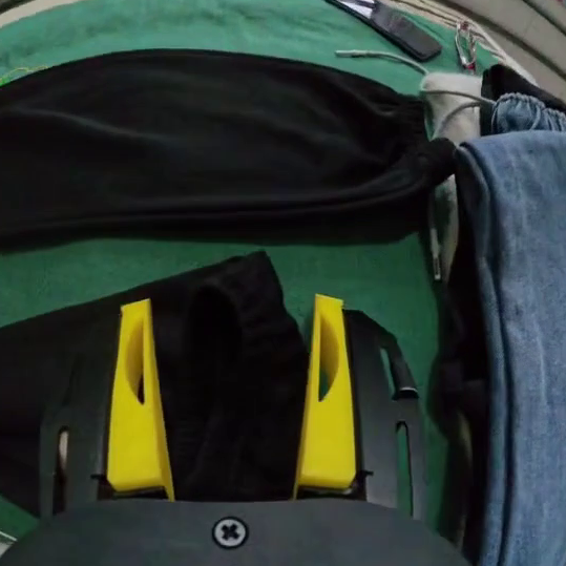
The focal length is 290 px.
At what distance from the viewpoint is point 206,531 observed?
0.04 m

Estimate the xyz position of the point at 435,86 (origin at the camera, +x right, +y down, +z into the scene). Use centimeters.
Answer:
(18.0, -22.4, 27.9)

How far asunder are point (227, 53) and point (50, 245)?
268 millimetres

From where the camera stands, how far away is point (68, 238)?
0.19m

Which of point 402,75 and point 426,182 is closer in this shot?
point 426,182

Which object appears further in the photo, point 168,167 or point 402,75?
point 402,75

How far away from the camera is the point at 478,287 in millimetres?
194

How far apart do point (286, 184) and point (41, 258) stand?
205 millimetres

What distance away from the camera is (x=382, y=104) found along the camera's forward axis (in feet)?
0.93

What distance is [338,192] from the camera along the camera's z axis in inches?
9.05

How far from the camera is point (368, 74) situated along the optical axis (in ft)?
1.02

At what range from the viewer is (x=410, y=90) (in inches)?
12.39

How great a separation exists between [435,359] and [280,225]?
0.540 ft

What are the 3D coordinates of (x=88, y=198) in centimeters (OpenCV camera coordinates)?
(-15.3, -7.1, 20.0)

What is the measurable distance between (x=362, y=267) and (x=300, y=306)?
6.3 centimetres

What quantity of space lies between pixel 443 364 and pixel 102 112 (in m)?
0.37

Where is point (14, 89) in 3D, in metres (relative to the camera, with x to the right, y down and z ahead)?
(-0.291, -0.234, 0.204)

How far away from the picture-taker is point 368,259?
236 mm

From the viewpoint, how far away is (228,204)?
0.21 meters

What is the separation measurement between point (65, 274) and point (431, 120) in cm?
39.7
